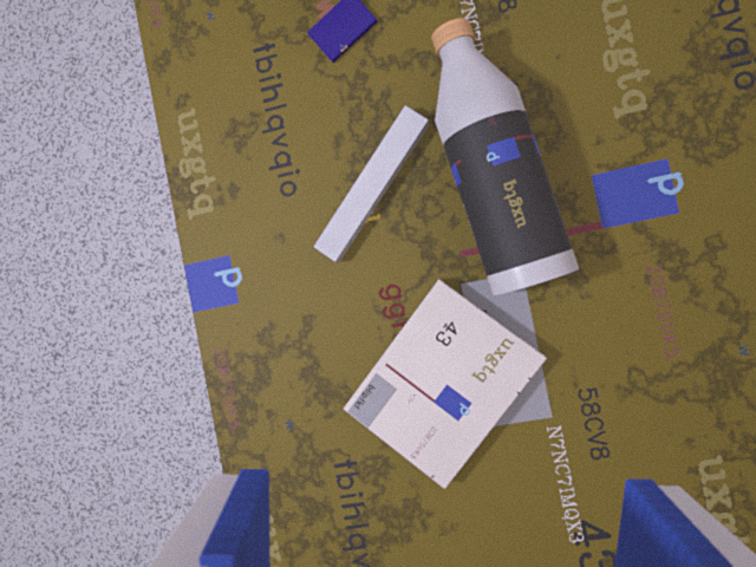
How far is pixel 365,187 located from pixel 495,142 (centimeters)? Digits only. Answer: 11.3
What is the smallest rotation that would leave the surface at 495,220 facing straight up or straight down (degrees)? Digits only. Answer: 30
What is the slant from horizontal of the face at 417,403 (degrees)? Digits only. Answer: 0
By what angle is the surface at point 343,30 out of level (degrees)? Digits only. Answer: 0
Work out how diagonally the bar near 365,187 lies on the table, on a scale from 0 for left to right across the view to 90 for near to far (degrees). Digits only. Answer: 56
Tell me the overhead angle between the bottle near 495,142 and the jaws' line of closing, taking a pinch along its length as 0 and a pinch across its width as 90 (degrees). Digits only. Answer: 70
